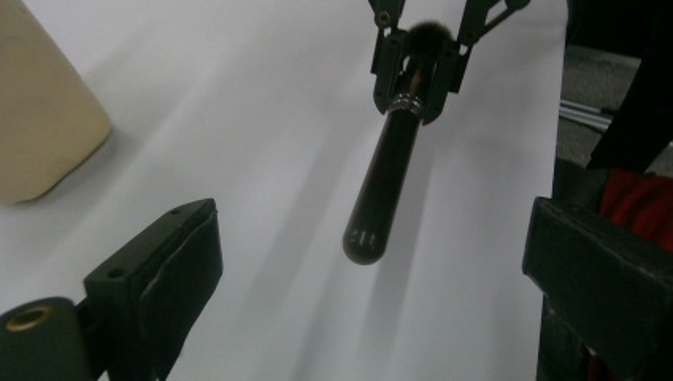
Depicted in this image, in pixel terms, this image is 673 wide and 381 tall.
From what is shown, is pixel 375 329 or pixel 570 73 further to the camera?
pixel 570 73

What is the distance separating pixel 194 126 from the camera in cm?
24.6

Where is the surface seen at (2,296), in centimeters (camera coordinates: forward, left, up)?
(18.0, 17.6, -5.5)

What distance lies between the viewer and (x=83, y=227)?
0.202 metres

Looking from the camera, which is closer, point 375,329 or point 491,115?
point 375,329

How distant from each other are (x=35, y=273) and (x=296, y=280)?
0.466ft

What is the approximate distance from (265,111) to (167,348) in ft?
0.686

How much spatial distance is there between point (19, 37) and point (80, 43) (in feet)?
0.495

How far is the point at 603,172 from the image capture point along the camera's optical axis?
33.7 centimetres

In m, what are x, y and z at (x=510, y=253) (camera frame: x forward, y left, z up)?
(0.202, -0.102, -0.037)

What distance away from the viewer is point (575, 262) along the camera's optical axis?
76 mm

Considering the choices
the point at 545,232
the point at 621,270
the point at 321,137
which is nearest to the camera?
the point at 621,270

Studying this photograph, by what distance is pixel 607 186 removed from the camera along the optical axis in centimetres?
31.7

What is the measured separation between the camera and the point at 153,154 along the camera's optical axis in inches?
9.12

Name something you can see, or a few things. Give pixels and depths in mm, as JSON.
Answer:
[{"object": "brush", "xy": [389, 170], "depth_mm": 142}]

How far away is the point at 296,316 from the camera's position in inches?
7.07

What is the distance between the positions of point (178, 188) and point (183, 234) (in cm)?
15.8

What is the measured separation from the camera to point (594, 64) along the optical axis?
1.373m
